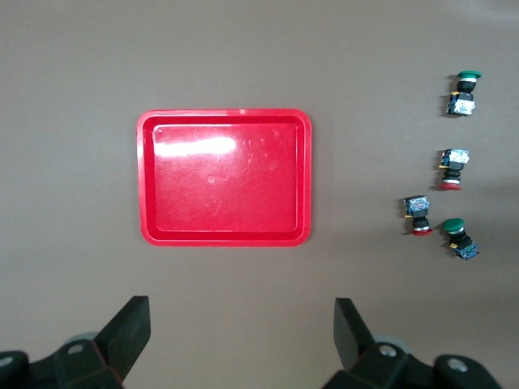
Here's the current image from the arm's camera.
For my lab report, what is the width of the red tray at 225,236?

33.6 cm.

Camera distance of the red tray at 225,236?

63.3 cm.

